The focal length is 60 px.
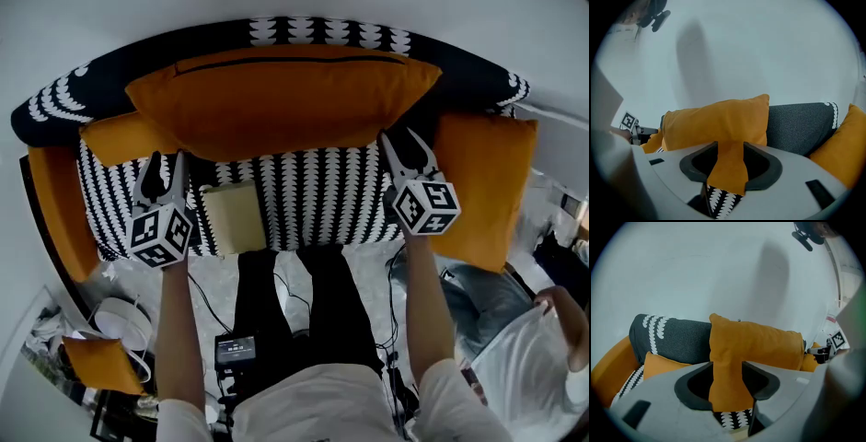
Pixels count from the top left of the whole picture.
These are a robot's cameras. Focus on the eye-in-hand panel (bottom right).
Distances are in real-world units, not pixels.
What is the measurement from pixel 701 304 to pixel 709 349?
19.7 cm

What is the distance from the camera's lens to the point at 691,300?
24.6 cm

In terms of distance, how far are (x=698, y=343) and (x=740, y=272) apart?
352 millimetres

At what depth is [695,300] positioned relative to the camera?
248 mm

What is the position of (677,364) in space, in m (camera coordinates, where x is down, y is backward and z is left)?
(0.143, -0.213, 0.219)

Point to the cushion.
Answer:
(758,347)

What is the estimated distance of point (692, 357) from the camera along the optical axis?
10.10 inches

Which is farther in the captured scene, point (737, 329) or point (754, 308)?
point (754, 308)

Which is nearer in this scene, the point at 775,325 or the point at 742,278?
the point at 742,278

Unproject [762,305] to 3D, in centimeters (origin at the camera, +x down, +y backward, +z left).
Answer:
(-12.7, -28.9, -16.5)

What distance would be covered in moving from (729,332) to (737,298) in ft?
0.62

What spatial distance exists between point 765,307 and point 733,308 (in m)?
0.17

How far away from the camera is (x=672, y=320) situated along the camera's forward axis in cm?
24.2

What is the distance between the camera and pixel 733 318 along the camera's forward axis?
11.99 inches

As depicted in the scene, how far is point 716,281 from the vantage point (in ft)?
0.73

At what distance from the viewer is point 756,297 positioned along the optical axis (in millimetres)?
269

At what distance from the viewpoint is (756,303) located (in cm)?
28.2

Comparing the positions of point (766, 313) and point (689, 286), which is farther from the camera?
point (766, 313)
